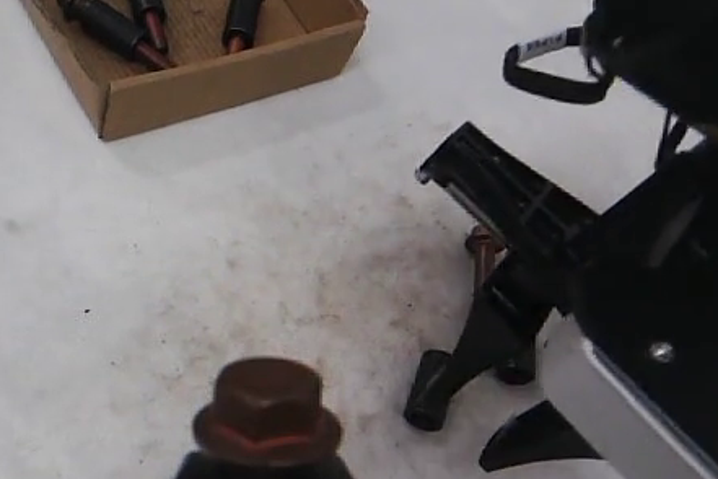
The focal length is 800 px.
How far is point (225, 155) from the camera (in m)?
0.417
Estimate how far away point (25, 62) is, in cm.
41.7
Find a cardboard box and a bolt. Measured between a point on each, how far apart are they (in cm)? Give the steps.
Cardboard box: pixel (227, 83), depth ≈ 41.2 cm
Bolt: pixel (264, 411), depth ≈ 10.3 cm
Gap in the image plane ≈ 12.1 cm
Depth gap = 41.2 − 10.3 = 30.9 cm
Distance = √(gap in the image plane² + depth gap²) = √(12.1² + 30.9²) = 33.2 cm
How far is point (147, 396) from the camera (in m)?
0.341
